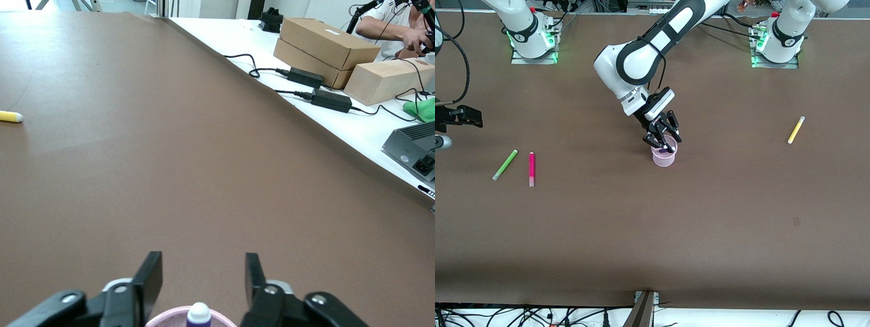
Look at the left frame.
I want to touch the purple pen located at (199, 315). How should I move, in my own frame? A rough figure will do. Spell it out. Left: zero centimetres, down: three centimetres, back: zero centimetres
